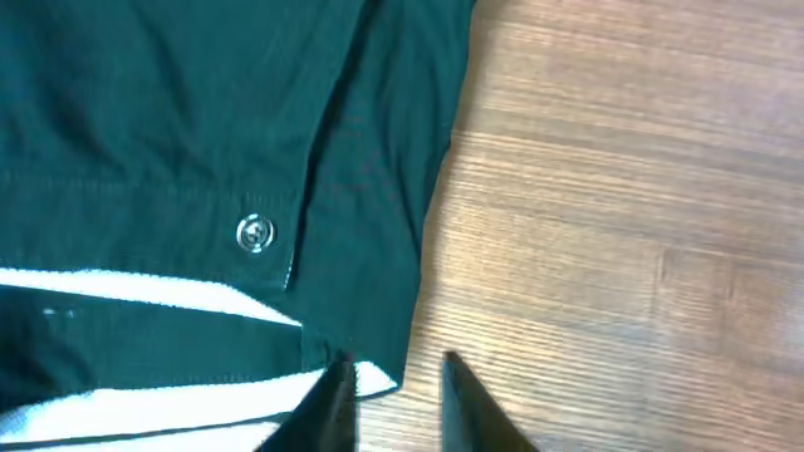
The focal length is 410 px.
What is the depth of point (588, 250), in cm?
20.8
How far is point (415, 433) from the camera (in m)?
0.19
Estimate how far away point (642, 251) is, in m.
0.21
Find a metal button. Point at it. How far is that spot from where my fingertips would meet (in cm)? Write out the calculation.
Where the fingertips would meet: at (399, 371), depth: about 9.5 cm
Metal button: at (255, 227), depth: about 16.1 cm
Ahead = object depth - fingertip depth = 16.1 - 9.5 = 6.6 cm
Right of the fingertips: about -5.8 cm
Down from the fingertips: about -3.3 cm
Total distance = sqrt(ahead^2 + right^2 + down^2) = sqrt(6.6^2 + (-5.8)^2 + (-3.3)^2) = 9.4 cm
